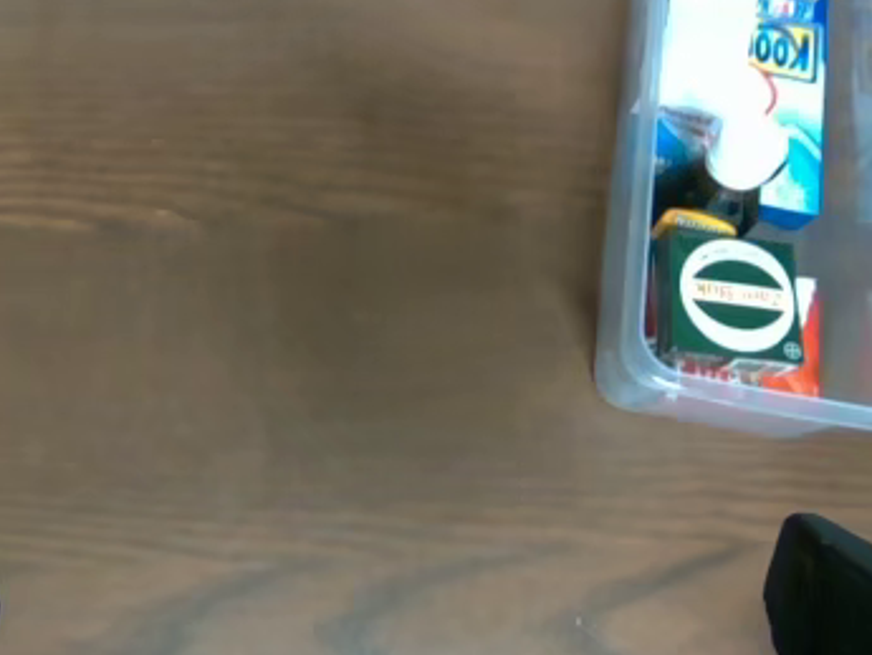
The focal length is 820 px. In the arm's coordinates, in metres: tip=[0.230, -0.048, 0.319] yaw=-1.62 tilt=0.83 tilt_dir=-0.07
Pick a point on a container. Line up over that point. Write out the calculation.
Container: at (868, 246)
Where the gripper would land: (344, 584)
Gap right in the picture ≈ 0.278 m
Gap up in the picture ≈ 0.170 m
Picture right, in the arm's axes = (cos(yaw), sin(yaw)) = (cos(-1.62), sin(-1.62)) = (-0.049, -0.999)
Picture up, in the arm's axes = (-sin(yaw), cos(yaw)) = (0.999, -0.049)
Move = gap right · picture right + gap up · picture up = 0.278 · (-0.049, -0.999) + 0.170 · (0.999, -0.049) = (0.156, -0.286) m
Goal = tip + move = (0.230, -0.048) + (0.156, -0.286) = (0.386, -0.334) m
Length of the move = √(0.156² + (-0.286)²) = 0.326 m
Lined up before moving (within 0.02 m)? 0.326 ≥ 0.02, so no
